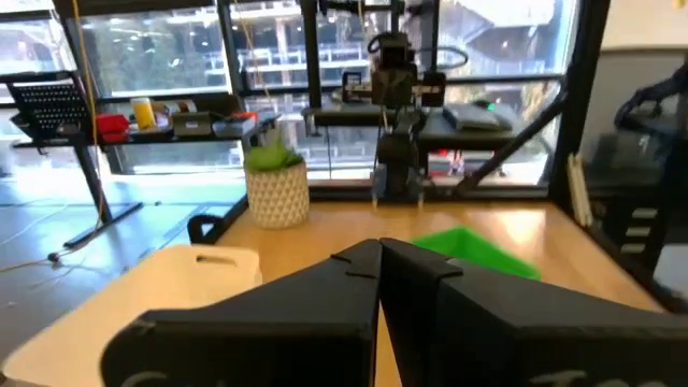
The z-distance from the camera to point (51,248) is 86.7 inches.
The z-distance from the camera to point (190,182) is 132.4 inches.
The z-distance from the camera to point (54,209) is 110.5 inches.
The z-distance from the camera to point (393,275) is 3.4 inches.
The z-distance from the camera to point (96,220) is 101.0 inches.
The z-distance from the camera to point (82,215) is 104.5 inches.
